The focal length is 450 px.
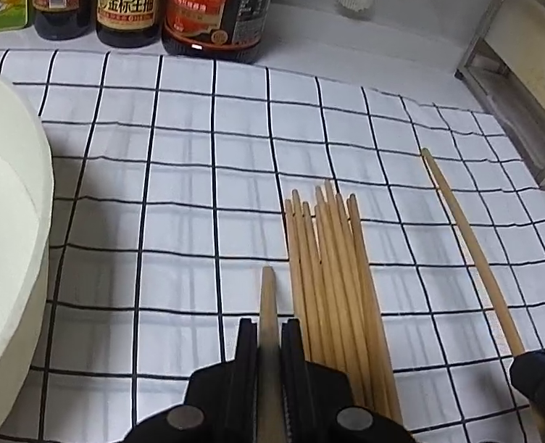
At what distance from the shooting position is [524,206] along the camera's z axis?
1.215 feet

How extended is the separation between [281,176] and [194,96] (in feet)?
0.340

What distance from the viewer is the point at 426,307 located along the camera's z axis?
0.940ft

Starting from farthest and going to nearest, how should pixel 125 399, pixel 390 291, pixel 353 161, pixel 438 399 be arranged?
pixel 353 161, pixel 390 291, pixel 438 399, pixel 125 399

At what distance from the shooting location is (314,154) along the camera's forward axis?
357mm

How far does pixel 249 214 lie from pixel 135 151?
0.098m

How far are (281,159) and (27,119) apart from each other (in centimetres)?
19.8

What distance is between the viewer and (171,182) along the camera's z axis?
0.301 metres

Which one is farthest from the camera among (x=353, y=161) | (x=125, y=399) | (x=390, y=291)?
(x=353, y=161)

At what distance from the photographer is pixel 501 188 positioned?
38.2 cm

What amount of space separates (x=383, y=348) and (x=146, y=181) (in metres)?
0.191

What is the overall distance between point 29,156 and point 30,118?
24 millimetres

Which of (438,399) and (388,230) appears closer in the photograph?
(438,399)

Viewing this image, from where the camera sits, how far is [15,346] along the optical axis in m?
0.139

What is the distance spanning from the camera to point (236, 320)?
0.248 m

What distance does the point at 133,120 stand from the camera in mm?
332

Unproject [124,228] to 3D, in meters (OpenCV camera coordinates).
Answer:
(-0.093, 0.004, 0.268)

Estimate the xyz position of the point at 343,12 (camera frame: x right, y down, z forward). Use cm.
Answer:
(8.4, -24.8, 48.2)

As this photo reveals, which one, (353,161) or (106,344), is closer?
(106,344)

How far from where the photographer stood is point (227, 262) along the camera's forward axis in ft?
0.892

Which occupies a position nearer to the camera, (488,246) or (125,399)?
(125,399)

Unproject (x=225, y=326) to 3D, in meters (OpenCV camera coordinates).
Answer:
(-0.027, 0.059, 0.244)

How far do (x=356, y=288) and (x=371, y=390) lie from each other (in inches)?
2.72
